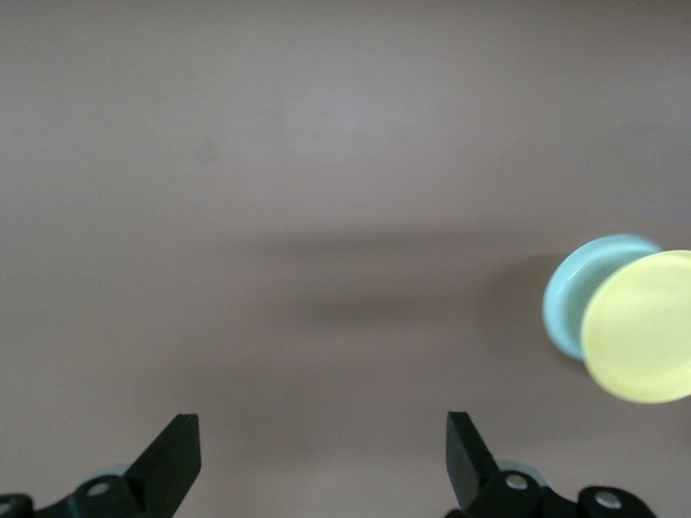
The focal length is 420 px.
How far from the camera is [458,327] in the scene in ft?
1.884

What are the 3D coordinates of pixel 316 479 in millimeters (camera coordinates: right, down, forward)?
(-48, 326, 627)

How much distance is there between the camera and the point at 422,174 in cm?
52.8

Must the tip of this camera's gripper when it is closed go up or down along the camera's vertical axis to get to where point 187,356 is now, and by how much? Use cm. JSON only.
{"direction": "down", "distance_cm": 6.8}

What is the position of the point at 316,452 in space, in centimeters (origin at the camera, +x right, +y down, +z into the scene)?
(-4.7, 28.0, 61.7)

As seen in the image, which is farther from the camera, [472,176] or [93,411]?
[93,411]

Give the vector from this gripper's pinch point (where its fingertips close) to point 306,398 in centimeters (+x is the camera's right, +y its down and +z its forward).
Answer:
(-5.1, 13.1, 43.3)

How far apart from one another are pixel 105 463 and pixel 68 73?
0.544 m

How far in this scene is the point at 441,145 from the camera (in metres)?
0.521

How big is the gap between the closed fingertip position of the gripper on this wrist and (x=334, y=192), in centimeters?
40.0

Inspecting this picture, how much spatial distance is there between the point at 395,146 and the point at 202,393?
1.421 ft

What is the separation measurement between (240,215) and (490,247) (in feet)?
1.081

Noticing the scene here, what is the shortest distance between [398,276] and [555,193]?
227mm

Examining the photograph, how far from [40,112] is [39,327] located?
28.6 cm

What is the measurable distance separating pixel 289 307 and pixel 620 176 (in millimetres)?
461

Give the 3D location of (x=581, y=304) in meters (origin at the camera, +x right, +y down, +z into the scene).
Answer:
(0.294, 0.052, 0.526)

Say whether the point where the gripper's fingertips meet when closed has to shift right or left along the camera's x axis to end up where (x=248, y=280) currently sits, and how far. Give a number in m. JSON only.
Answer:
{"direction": "left", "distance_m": 0.123}

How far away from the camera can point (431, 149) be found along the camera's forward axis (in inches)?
20.54

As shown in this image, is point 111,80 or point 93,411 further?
point 93,411

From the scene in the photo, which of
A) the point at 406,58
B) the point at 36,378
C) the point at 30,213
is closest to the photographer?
the point at 406,58

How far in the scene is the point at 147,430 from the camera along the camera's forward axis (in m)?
0.610

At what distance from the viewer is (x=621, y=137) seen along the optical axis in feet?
1.703

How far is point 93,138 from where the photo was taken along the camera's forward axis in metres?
0.519

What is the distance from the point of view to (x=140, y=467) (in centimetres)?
11.5

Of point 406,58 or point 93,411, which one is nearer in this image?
point 406,58

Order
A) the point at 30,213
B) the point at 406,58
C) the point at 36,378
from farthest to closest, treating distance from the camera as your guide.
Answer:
the point at 36,378
the point at 30,213
the point at 406,58

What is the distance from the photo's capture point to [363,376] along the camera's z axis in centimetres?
59.0
